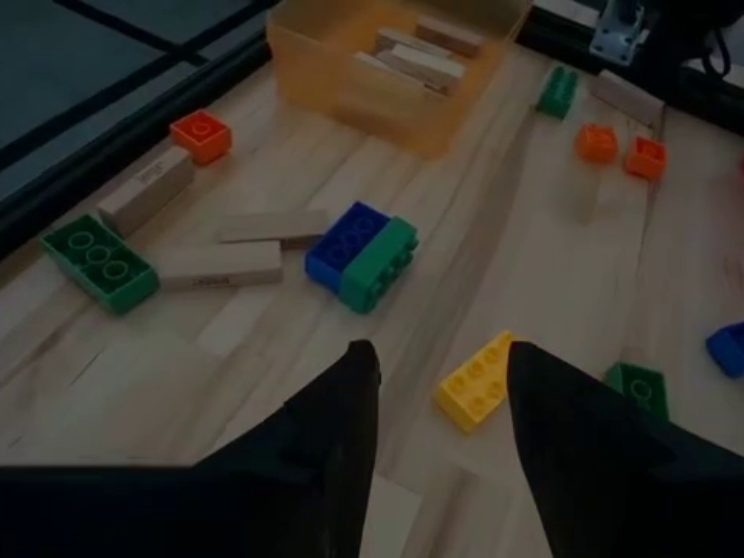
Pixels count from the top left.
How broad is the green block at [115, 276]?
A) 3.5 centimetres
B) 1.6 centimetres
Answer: A
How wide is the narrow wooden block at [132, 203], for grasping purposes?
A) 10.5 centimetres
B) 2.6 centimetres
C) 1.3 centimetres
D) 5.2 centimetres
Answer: B
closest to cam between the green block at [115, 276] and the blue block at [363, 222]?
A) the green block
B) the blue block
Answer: A
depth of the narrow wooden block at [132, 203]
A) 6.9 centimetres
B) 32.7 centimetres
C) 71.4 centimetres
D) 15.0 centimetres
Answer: B
